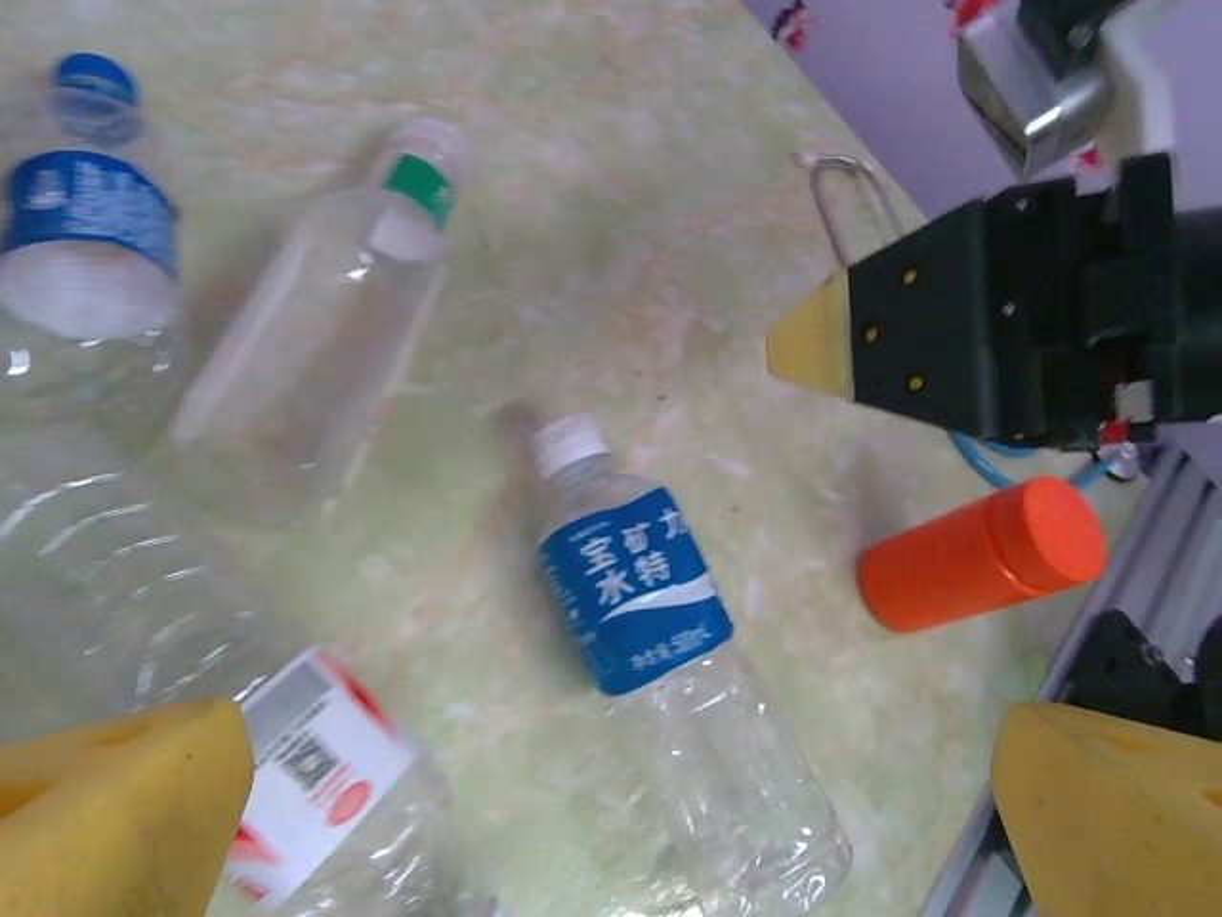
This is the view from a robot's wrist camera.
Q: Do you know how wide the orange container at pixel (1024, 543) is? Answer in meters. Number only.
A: 0.050
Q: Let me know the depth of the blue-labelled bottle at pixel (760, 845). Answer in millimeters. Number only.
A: 281
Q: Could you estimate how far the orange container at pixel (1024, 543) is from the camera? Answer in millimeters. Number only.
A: 325
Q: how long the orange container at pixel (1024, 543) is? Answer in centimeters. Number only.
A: 11.6
